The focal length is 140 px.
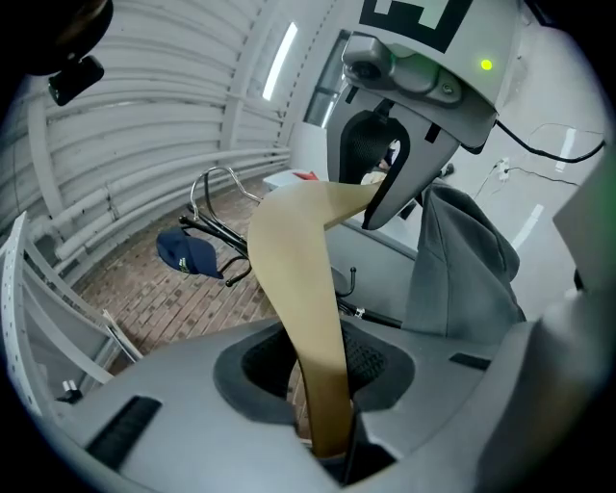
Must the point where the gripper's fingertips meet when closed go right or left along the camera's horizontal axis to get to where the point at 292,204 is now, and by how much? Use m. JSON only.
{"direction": "left", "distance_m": 0.019}

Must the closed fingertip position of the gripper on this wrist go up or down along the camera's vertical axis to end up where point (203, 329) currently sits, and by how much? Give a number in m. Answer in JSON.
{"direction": "down", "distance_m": 0.376}

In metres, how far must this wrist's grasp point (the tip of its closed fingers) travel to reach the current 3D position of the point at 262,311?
0.782

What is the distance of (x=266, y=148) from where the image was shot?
7.023ft

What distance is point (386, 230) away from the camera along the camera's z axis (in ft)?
2.123

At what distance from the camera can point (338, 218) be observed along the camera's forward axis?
96 mm

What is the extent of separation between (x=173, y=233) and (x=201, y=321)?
0.515m

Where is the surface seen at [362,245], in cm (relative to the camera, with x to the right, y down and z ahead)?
(24.7, 0.8, 65.9)

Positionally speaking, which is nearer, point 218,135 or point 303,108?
point 218,135

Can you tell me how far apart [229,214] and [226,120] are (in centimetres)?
132.3

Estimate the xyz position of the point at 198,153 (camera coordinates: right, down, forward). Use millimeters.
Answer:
(-1334, -1083, 1332)

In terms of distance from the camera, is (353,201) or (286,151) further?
(286,151)

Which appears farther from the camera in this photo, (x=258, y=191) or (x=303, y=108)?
(x=303, y=108)

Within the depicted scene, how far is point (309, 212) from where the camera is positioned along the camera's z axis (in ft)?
0.297

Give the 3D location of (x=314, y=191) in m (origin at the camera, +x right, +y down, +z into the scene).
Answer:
(0.003, -0.036, 0.097)

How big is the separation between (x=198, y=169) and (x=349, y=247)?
1.605 meters

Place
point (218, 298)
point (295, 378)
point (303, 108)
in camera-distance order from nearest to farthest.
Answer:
point (295, 378)
point (218, 298)
point (303, 108)

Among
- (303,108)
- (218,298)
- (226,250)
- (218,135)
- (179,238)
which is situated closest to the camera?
(179,238)

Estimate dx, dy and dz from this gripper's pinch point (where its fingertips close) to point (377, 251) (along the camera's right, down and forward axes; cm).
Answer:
(31.8, -1.3, 54.9)

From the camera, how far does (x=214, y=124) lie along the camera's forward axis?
131.3 centimetres

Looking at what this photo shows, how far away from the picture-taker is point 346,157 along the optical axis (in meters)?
0.110

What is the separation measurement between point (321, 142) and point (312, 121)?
1.973 ft

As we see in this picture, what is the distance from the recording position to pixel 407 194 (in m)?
0.084

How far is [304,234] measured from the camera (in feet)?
0.309

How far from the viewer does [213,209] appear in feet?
4.129

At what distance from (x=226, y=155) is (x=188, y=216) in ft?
2.683

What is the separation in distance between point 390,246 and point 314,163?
10.861ft
